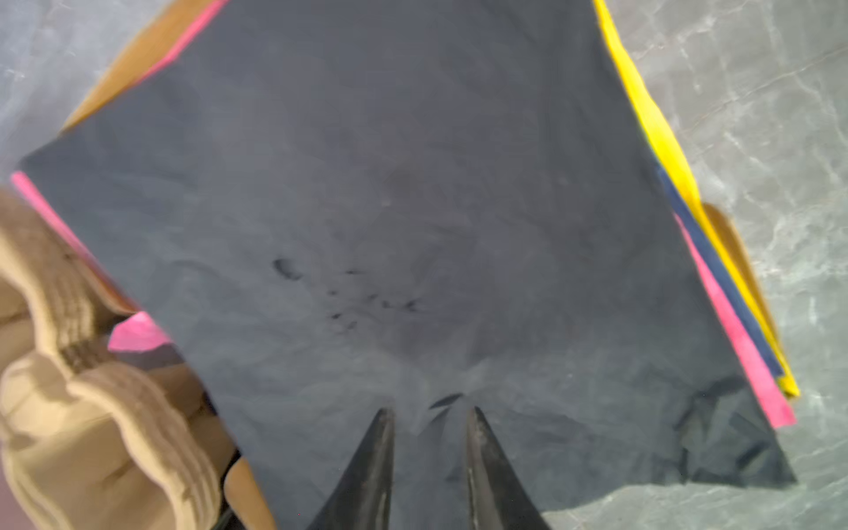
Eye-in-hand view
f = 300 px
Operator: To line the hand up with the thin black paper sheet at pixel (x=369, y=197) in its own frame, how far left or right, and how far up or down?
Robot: The gripper should go 1.0 in left and 2.1 in up.
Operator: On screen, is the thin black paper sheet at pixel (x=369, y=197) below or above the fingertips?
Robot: The thin black paper sheet at pixel (x=369, y=197) appears above the fingertips in the frame.
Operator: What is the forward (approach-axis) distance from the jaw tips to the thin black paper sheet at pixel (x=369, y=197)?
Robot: About 2.2 in along the axis.
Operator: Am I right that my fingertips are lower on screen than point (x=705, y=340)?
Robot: Yes.
